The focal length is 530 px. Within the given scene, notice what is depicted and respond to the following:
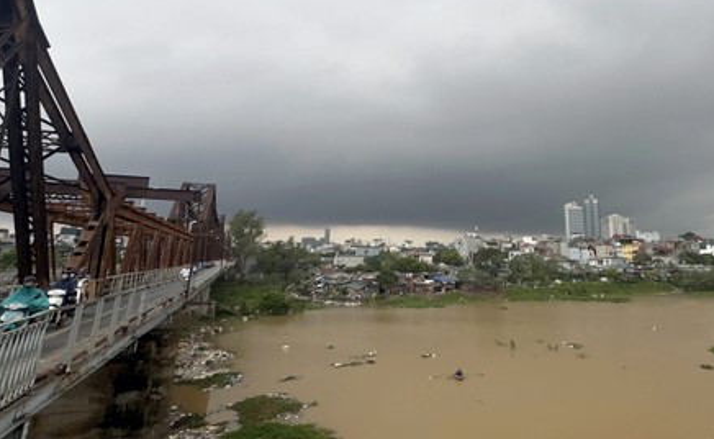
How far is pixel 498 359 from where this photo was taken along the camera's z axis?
2848 cm

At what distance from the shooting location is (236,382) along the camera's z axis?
2586 cm

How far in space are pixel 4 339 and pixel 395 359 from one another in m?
25.0

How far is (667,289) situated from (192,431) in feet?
199

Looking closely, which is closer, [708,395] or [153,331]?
[153,331]

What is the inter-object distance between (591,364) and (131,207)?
22.0 m

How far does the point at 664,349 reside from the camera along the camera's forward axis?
28.8 m

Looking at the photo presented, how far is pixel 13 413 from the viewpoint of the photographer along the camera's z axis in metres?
6.38

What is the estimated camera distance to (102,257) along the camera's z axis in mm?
14888

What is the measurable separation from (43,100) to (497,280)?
60508mm

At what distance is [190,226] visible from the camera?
139 ft

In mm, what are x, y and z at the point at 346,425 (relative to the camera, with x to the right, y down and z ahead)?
(-107, 6813, 18942)

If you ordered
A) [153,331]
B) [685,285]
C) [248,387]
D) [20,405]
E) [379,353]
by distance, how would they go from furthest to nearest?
1. [685,285]
2. [379,353]
3. [248,387]
4. [153,331]
5. [20,405]

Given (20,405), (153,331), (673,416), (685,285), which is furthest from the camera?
(685,285)

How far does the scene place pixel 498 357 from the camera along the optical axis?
2891 cm

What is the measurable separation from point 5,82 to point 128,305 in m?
4.49

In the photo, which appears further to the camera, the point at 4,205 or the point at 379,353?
the point at 379,353

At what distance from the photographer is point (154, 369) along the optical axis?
539 inches

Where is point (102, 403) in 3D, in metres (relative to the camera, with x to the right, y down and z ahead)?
(-5.23, 3.85, 13.06)

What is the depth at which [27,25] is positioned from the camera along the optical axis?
8.40m

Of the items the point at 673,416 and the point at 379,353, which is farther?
the point at 379,353

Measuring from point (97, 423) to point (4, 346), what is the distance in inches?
306

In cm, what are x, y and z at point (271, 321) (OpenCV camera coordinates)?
(-630, 797, 4549)
